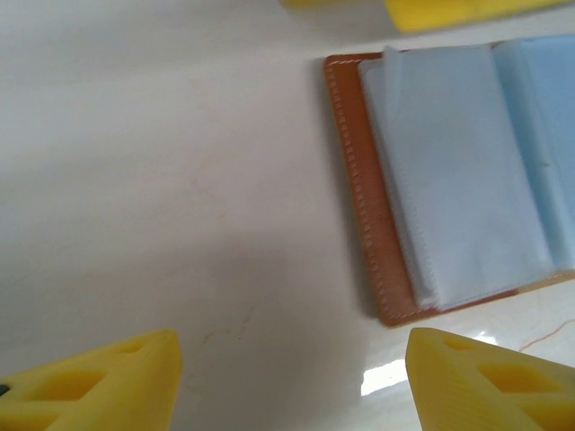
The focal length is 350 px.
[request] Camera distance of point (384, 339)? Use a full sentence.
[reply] Point (384, 339) appears at a camera distance of 5.3 in.
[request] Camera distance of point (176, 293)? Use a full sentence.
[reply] Point (176, 293) appears at a camera distance of 5.0 in.
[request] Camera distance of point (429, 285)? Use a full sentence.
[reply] Point (429, 285) appears at a camera distance of 5.0 in.
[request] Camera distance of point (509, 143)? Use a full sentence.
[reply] Point (509, 143) appears at a camera distance of 5.5 in.
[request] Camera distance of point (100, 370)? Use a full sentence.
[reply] Point (100, 370) appears at a camera distance of 2.8 in.
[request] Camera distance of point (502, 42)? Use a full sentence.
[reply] Point (502, 42) appears at a camera distance of 5.9 in.
